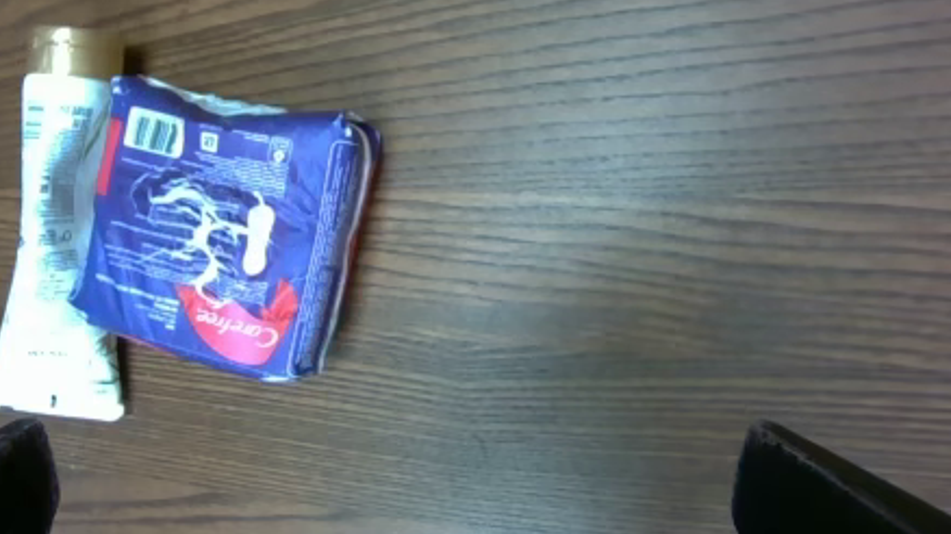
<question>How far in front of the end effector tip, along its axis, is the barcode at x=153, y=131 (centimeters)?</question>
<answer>Roughly 24.6 cm.</answer>
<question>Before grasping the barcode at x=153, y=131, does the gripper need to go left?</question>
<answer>Yes.</answer>
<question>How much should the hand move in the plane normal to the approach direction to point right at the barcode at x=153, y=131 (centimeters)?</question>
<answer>Left by 11.5 cm; down by 3.8 cm.</answer>
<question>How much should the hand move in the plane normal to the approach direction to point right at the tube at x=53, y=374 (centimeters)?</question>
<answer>Left by 18.4 cm; down by 17.2 cm.</answer>
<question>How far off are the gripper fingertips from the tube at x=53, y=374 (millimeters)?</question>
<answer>Roughly 343 mm.</answer>
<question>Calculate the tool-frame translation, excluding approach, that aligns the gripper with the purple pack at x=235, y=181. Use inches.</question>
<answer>Left by 2.8 in; down by 2.1 in.</answer>
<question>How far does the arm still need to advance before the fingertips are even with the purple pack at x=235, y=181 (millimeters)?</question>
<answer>Roughly 224 mm.</answer>
